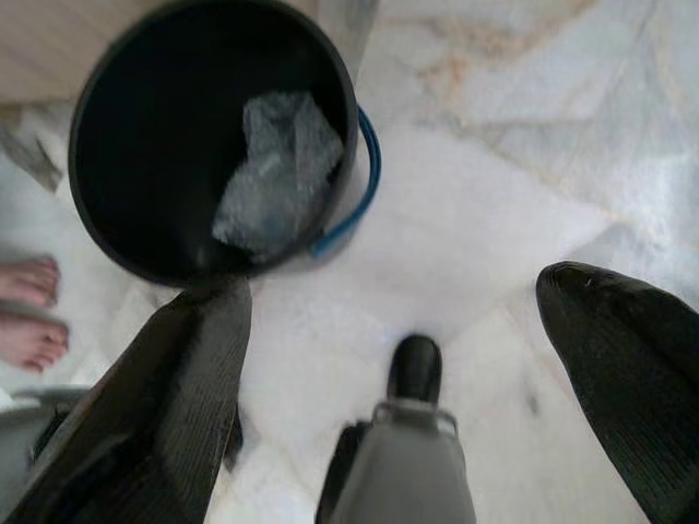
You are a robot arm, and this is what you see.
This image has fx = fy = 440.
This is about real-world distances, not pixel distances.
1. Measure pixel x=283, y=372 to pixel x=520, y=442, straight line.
350 millimetres
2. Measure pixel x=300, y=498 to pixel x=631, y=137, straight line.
698 millimetres
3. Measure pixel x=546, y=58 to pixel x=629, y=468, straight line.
668 millimetres
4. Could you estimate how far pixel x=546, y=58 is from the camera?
615 millimetres
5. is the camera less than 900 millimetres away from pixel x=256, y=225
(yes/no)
yes
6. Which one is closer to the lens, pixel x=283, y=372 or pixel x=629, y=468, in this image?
pixel x=629, y=468
